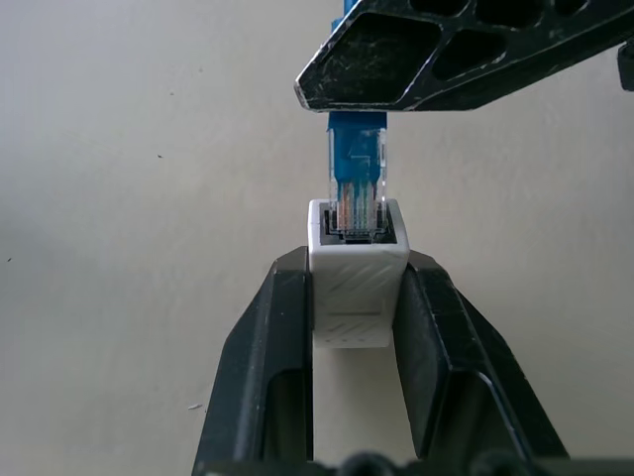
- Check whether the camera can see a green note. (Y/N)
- N
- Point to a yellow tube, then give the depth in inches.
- Not in view
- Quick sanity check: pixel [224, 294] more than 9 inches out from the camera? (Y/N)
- N
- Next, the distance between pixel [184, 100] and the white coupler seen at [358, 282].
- 4.2 inches
